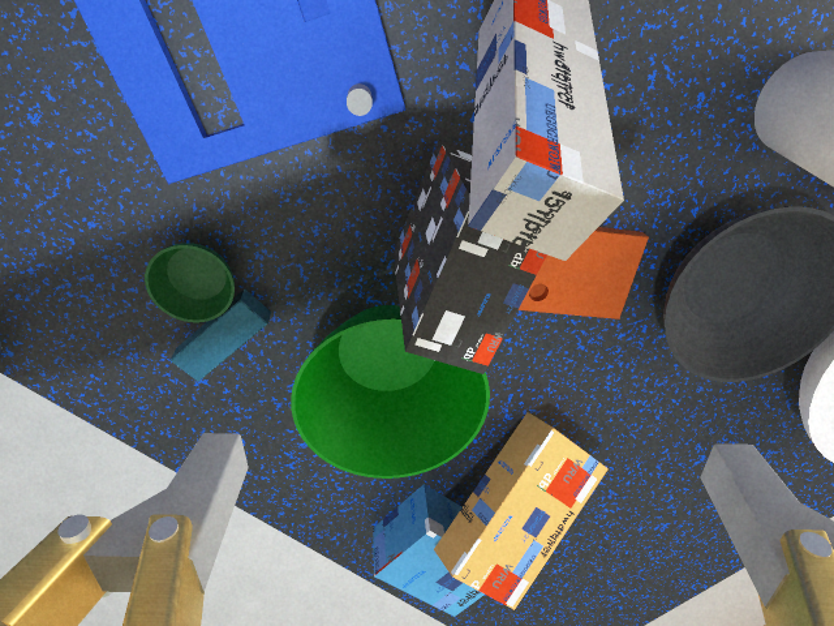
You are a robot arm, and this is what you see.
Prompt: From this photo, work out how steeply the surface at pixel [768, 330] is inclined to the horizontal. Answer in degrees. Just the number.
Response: 47

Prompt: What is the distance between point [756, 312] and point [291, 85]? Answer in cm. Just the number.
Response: 36.8

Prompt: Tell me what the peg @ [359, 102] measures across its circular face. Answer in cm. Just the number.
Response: 1.4

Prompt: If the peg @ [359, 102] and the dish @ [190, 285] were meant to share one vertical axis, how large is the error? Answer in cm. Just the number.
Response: 15.9

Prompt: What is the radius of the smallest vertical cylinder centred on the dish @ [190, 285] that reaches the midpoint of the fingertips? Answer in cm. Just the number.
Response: 15.7

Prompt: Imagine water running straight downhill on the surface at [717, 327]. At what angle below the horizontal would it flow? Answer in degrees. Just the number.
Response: 35

